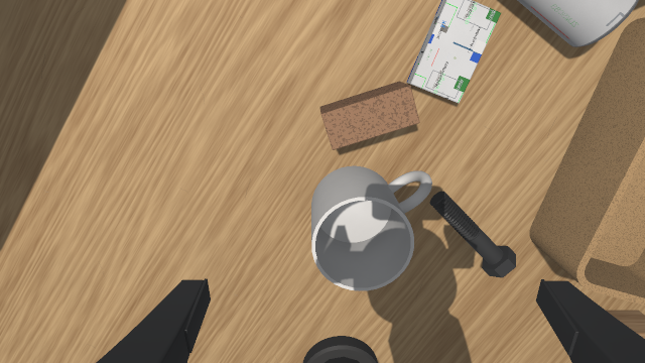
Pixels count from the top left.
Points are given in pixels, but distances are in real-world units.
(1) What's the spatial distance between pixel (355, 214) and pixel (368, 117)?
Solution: 11.8 cm
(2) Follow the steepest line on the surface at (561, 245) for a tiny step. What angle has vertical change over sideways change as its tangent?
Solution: 90 deg
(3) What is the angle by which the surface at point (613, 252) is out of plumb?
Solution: 90 deg
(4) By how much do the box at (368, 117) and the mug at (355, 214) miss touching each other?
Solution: 3.2 cm
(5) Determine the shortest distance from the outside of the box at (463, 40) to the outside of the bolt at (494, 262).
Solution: 8.8 cm
